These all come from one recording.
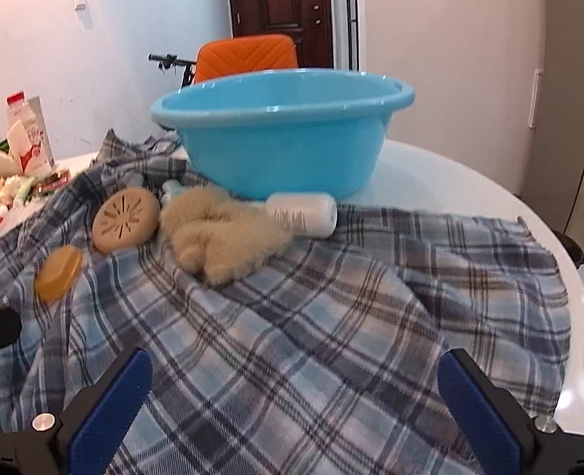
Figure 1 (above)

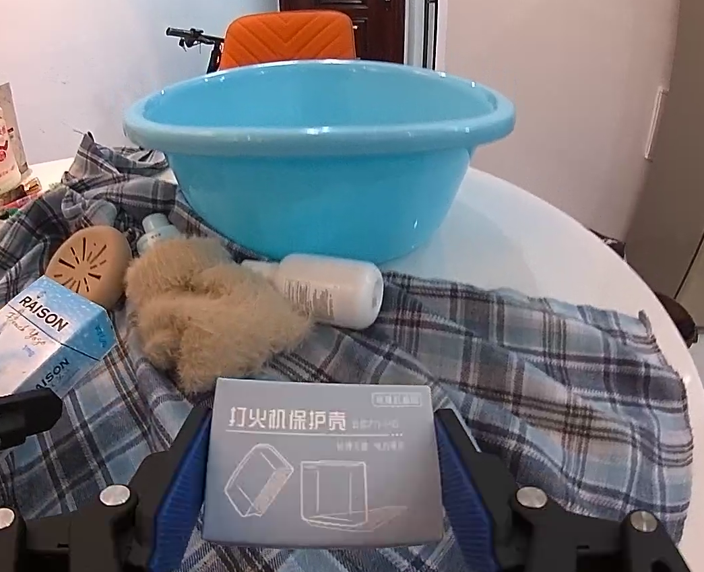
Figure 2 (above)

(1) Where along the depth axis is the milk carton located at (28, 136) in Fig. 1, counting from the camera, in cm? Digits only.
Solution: 49.9
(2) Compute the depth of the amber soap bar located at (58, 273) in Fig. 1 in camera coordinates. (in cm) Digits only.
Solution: 25.7
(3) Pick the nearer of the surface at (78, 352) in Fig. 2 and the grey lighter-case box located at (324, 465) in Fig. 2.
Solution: grey lighter-case box located at (324, 465) in Fig. 2
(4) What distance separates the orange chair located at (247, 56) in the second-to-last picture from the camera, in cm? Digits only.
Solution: 104.0
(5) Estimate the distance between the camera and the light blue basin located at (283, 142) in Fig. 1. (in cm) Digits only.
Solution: 28.6
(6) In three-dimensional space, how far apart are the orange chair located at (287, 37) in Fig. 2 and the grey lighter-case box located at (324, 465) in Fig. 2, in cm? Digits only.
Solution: 110.1
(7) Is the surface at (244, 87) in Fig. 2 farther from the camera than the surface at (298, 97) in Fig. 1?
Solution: No
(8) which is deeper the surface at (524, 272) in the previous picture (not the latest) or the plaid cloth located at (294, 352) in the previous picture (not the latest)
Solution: surface at (524, 272) in the previous picture (not the latest)
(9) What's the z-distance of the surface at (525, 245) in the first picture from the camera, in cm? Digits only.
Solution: 26.5
